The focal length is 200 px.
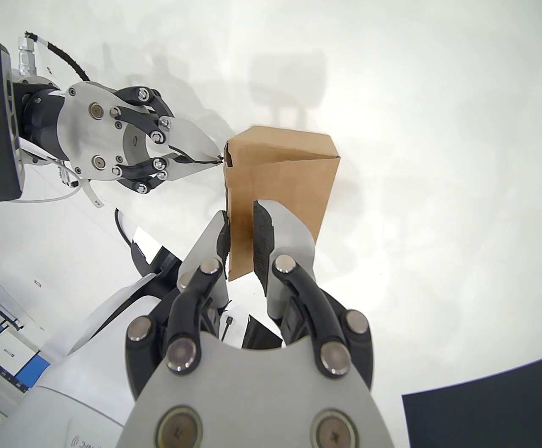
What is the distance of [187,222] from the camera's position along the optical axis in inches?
11.89

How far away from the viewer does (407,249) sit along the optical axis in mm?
236

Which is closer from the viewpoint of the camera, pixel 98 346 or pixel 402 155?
pixel 402 155

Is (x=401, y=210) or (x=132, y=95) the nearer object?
(x=132, y=95)

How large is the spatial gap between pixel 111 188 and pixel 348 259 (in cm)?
36.5

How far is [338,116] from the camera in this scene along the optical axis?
0.626 ft

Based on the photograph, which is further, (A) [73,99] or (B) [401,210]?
(B) [401,210]

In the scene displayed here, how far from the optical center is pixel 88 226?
140.4cm

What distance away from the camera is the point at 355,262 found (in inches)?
10.38

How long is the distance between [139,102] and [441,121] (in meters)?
0.254

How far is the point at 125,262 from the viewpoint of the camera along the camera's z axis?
1.495 metres

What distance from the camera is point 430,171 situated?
0.629 ft

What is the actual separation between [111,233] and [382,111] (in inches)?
67.35

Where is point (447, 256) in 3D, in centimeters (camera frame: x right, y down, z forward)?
(21.6, 5.4, 22.7)

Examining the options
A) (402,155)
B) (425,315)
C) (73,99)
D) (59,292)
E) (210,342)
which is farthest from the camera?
(59,292)

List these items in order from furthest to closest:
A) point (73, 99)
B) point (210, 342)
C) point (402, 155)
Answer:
point (402, 155), point (73, 99), point (210, 342)

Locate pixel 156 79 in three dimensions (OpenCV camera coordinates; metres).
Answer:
(-0.120, -0.144, 0.214)

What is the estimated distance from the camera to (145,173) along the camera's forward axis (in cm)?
17.4

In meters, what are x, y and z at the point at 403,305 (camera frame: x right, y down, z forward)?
(0.197, 0.134, 0.276)

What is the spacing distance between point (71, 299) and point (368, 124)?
3.109 m

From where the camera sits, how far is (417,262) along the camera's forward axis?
0.240 m

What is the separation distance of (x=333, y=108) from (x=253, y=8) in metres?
0.110

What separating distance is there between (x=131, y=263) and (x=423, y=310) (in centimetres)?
174.6
